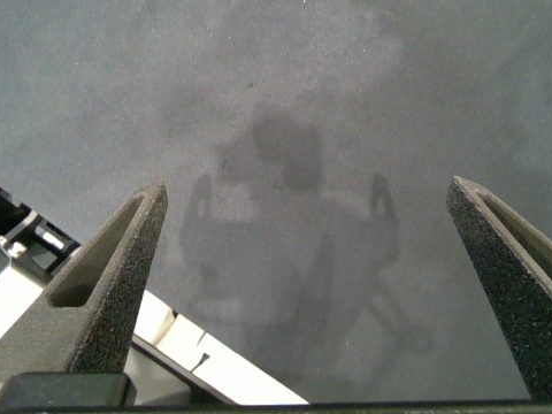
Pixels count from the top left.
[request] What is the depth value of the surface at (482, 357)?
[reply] Approximately 23.5 cm
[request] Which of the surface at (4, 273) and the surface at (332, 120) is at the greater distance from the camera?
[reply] The surface at (4, 273)
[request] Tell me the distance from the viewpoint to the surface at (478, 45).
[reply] Approximately 20.0 cm
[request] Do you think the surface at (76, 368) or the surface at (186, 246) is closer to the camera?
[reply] The surface at (76, 368)
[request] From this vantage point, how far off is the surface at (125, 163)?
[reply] Approximately 21.7 cm
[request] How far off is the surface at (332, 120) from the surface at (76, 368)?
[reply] Approximately 17.6 cm
